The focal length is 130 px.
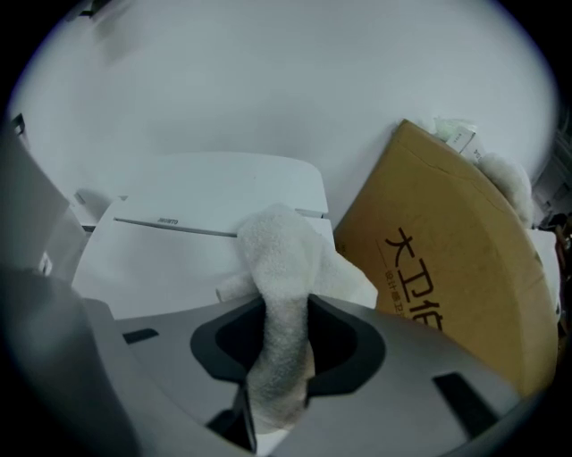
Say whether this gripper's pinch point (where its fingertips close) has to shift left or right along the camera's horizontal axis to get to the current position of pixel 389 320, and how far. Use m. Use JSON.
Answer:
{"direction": "right", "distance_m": 0.061}

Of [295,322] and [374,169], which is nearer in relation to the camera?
[295,322]

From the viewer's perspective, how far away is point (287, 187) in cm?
20.1

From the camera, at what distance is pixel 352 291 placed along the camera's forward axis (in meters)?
0.113

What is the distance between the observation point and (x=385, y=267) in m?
0.301

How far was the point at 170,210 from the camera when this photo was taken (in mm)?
149

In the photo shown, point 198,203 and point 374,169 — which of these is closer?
point 198,203

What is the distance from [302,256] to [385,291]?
1.080ft

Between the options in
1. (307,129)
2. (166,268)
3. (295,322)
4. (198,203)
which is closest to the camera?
(295,322)

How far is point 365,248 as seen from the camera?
1.281 ft

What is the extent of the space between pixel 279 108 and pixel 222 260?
332 millimetres

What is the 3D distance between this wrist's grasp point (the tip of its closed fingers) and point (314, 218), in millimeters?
105

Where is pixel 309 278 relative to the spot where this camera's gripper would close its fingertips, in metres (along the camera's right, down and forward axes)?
(0.025, -0.012, 0.001)

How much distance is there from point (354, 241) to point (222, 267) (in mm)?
445

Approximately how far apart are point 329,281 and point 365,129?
15.20 inches

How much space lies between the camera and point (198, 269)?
119mm

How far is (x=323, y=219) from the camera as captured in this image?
7.01 inches

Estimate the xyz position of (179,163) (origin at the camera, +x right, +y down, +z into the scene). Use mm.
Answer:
(-213, -127, 207)

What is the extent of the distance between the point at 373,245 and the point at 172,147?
0.647 metres

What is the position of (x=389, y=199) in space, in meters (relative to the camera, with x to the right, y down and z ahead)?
(0.268, -0.077, 0.306)

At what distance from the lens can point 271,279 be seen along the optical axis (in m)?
0.101

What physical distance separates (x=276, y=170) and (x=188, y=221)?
16.0 centimetres

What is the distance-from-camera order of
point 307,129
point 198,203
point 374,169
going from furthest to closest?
point 374,169 → point 307,129 → point 198,203

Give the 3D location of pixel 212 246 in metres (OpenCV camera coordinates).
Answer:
(-0.082, 0.020, 0.134)

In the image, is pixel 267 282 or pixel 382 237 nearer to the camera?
pixel 267 282

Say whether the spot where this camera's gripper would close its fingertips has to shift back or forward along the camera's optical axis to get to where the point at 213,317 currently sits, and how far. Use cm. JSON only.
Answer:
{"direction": "back", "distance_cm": 4.6}

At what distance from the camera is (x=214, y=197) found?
6.72 inches
